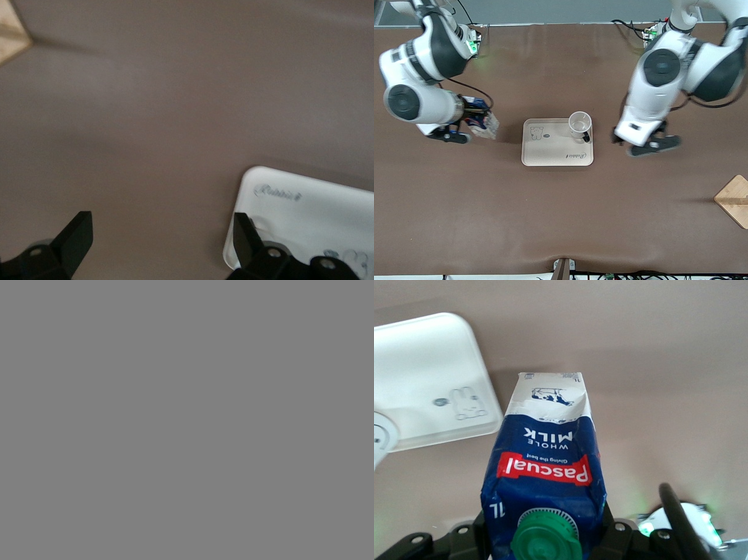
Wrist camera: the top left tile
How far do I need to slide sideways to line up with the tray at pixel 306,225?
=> 26.1 centimeters right
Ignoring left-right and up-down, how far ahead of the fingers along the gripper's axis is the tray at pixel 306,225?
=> 29.0 centimeters
